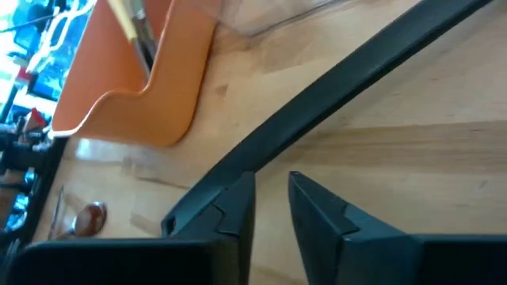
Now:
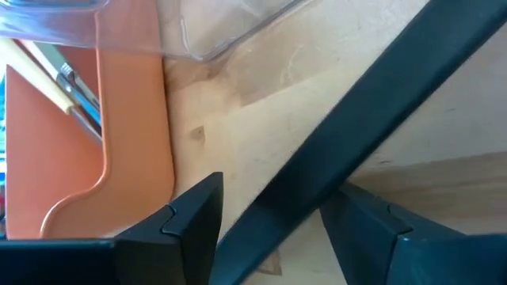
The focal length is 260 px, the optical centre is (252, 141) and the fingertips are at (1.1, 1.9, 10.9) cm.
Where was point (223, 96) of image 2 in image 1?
[251, 64]
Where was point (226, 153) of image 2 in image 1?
[239, 105]
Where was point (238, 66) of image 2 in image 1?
[270, 45]
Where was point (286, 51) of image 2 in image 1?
[307, 40]
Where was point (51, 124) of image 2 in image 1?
[110, 55]
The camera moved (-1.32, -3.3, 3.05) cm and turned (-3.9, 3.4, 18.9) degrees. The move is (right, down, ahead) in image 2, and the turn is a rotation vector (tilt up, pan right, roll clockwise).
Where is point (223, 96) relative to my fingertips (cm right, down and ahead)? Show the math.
In image 1: (251, 64)
Lens distortion: small
Without the rotation = (251, 64) rotated by (3.9, -3.4, -18.9) degrees = (207, 51)
Disparity in y = 51 - 96 = -45 px
Pixels from centre = 51 - 141 = -90 px
Depth = (focal length * move down - pixels from centre * move ahead) / disparity = (260 * (-3.3) - (-90) * 3.05) / (-45) = (-858 - (-274.5)) / (-45) = -583.5 / (-45) = 13.0 cm
Right of the camera = (x - centre x) * depth / focal length = (223 - 252) * 13.0 / 260 = -1.4 cm
Down from the camera = (y - centre y) * depth / focal length = (96 - 141) * 13.0 / 260 = -2.2 cm
Offset = (right, down, depth) - fingertips = (-1.4, -2.2, 13.0) - (1.1, 1.9, 10.9) = (-2.5, -4.1, 2.1) cm
Is that point where the fingertips would close? no
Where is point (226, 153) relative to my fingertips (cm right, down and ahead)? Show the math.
In image 1: (239, 105)
Lens distortion: small
Without the rotation = (239, 105) rotated by (3.9, -3.4, -18.9) degrees = (209, 96)
Disparity in y = 96 - 153 = -57 px
Pixels from centre = 96 - 141 = -45 px
Depth = (focal length * move down - pixels from centre * move ahead) / disparity = (260 * (-3.3) - (-45) * 3.05) / (-57) = (-858 - (-137.25)) / (-57) = -720.75 / (-57) = 12.6 cm
Right of the camera = (x - centre x) * depth / focal length = (226 - 252) * 12.6 / 260 = -1.3 cm
Down from the camera = (y - centre y) * depth / focal length = (153 - 141) * 12.6 / 260 = 0.6 cm
Offset = (right, down, depth) - fingertips = (-1.3, 0.6, 12.6) - (1.1, 1.9, 10.9) = (-2.4, -1.3, 1.7) cm
Is that point where the fingertips would close? no
